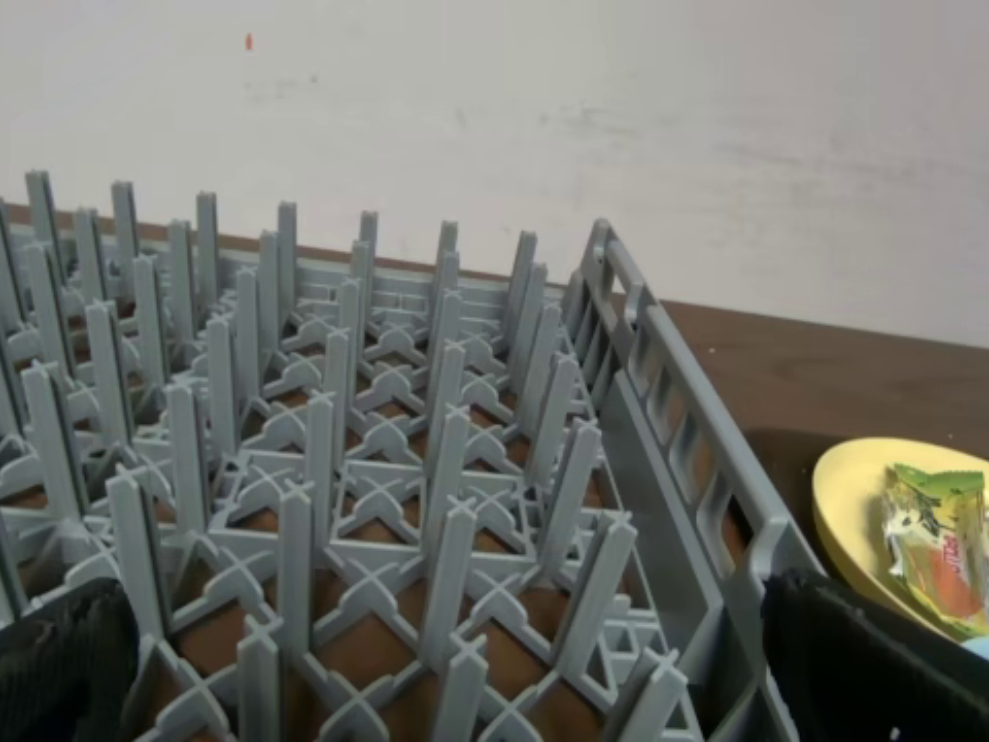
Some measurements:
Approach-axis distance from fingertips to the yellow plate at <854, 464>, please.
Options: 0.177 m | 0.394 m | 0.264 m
0.264 m

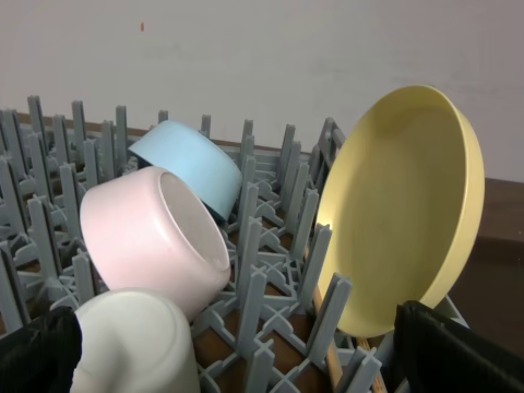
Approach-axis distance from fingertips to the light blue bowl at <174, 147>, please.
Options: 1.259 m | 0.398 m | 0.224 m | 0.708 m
0.224 m

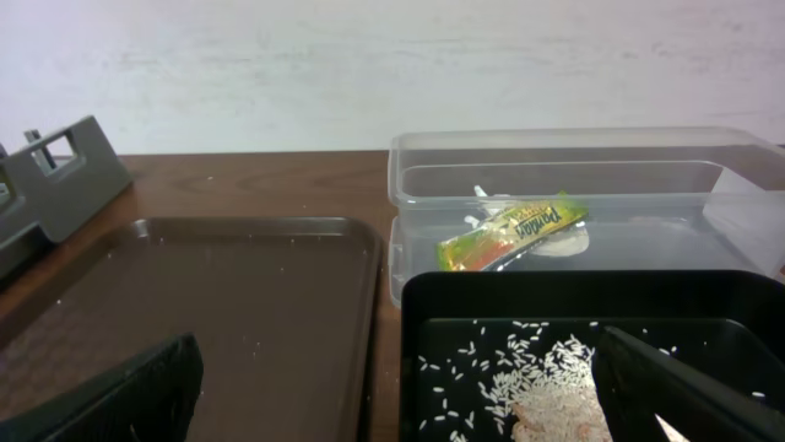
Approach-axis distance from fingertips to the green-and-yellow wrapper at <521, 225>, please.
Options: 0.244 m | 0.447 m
0.244 m

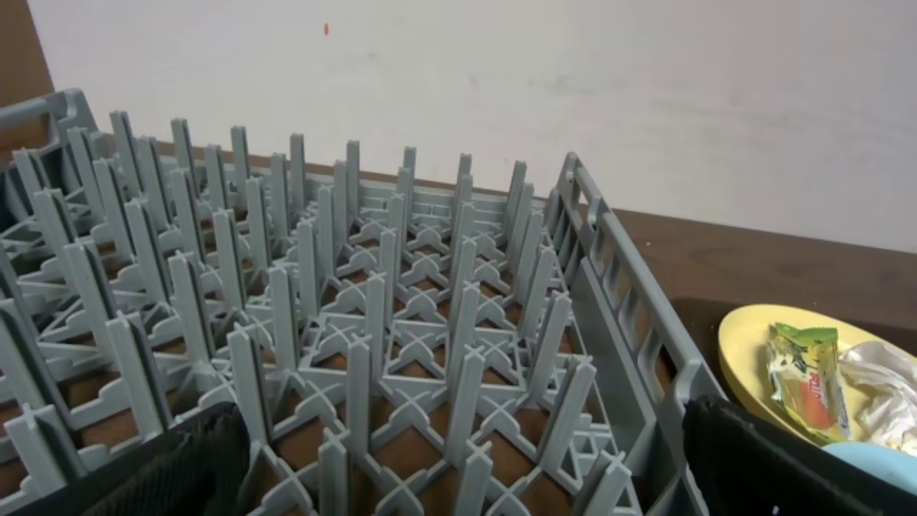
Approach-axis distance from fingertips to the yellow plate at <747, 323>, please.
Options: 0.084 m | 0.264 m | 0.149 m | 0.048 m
0.264 m

